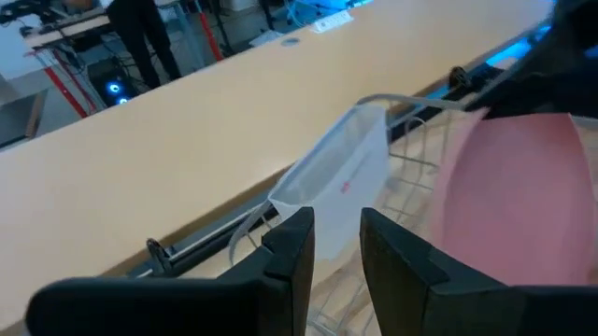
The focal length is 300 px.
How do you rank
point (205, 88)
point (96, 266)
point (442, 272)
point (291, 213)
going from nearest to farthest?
point (442, 272) < point (291, 213) < point (96, 266) < point (205, 88)

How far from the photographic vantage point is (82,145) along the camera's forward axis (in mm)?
846

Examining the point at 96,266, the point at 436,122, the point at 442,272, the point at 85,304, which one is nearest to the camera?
the point at 85,304

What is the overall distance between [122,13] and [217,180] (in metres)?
2.158

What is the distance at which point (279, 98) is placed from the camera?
2.661 ft

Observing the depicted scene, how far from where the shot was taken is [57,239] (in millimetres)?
560

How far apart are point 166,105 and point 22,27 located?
2401 millimetres

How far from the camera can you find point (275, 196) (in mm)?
327

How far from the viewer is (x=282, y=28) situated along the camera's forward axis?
10.847 ft

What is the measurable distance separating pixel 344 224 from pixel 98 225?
484 millimetres

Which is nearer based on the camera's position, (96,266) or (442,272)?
(442,272)

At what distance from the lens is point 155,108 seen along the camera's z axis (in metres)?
0.937

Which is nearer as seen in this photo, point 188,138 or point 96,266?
point 96,266

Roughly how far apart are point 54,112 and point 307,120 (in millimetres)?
3759

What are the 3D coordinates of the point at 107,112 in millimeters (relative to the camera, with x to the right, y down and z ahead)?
(-641, -192, 992)

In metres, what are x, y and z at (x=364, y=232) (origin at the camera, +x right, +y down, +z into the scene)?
(0.020, 0.020, 0.098)

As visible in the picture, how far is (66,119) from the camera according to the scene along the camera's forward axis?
3.018m

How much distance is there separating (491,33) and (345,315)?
890 mm

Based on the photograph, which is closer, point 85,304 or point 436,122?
point 85,304

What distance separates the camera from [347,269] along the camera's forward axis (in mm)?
395

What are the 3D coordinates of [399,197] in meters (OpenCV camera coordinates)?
(0.151, 0.042, 0.467)

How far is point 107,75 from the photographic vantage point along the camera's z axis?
228.4cm

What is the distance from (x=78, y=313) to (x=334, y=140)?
382mm
